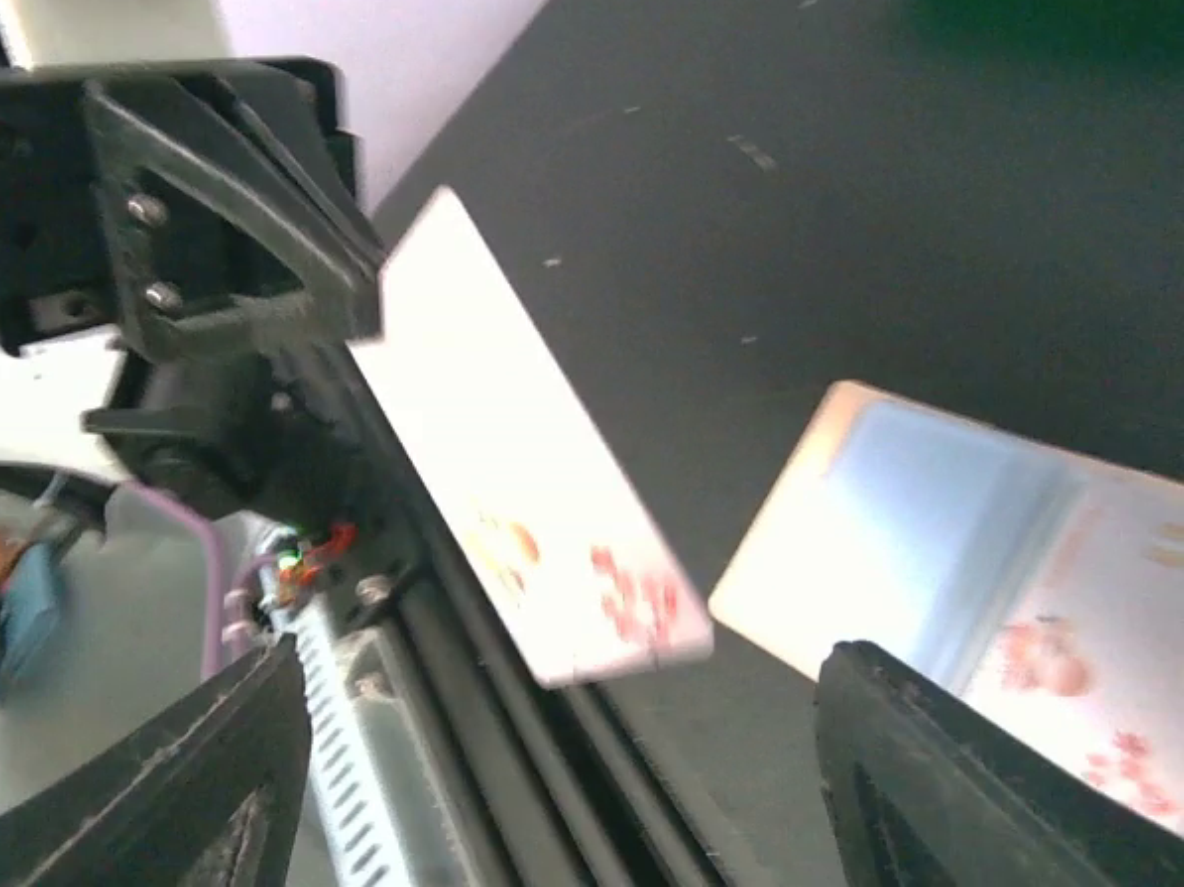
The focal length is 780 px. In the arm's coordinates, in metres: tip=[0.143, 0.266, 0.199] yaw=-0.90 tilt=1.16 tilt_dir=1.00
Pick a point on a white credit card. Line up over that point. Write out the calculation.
White credit card: at (595, 600)
Going straight down, the gripper lands at: (958, 827)
Error right in the picture: about -0.015 m
Error up in the picture: about 0.023 m
Picture right, in the arm's axes = (cos(yaw), sin(yaw)) = (cos(-0.90), sin(-0.90)) = (0.622, -0.783)
Picture up, in the arm's axes = (-sin(yaw), cos(yaw)) = (0.783, 0.622)
Move = error right * picture right + error up * picture up = -0.015 * (0.622, -0.783) + 0.023 * (0.783, 0.622) = (0.009, 0.026) m
Target = tip + move = (0.143, 0.266) + (0.009, 0.026) = (0.152, 0.292) m
Length of the move = sqrt(0.009^2 + 0.026^2) = 0.028 m
Lined up to begin with (within 0.02 m)? 0.028 >= 0.02, so no
